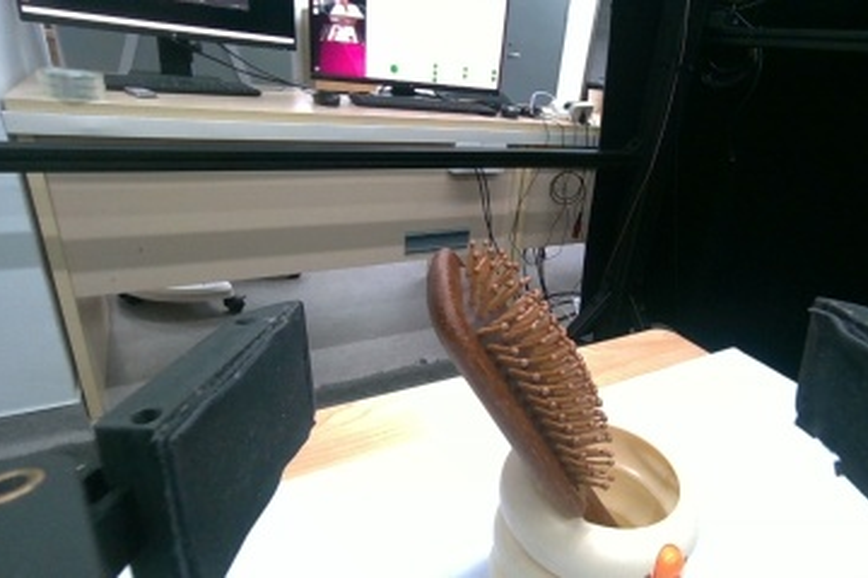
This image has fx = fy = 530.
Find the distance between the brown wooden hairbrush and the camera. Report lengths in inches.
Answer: 7.5
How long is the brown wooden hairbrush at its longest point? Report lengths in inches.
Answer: 4.7
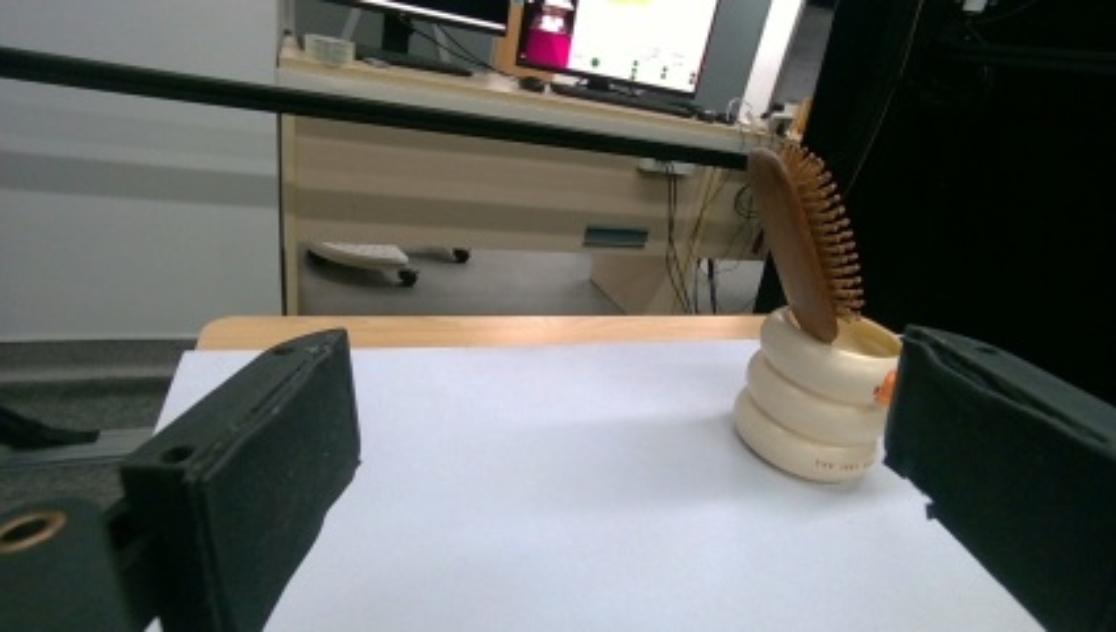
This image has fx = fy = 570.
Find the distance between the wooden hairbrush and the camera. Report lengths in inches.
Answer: 12.6
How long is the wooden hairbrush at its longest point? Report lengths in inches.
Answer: 4.6
